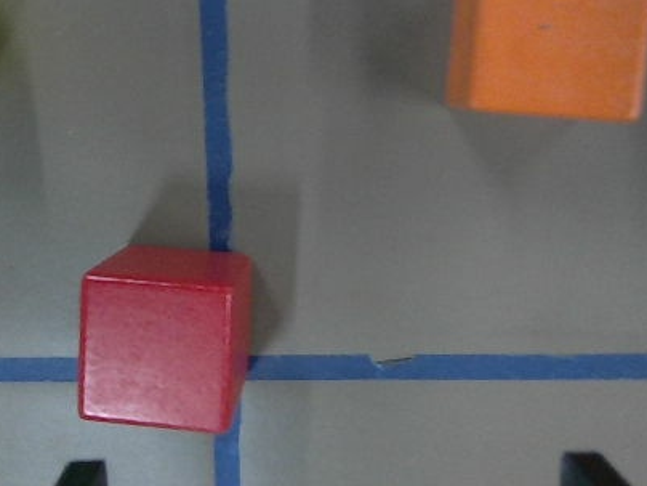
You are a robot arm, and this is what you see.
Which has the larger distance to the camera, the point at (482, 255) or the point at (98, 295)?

The point at (482, 255) is more distant.

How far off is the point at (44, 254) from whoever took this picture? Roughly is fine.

Estimated at 28 centimetres.

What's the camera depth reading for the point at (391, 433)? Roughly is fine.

The point at (391, 433) sits about 29 centimetres away.

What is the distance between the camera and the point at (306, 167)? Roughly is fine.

Roughly 27 centimetres.

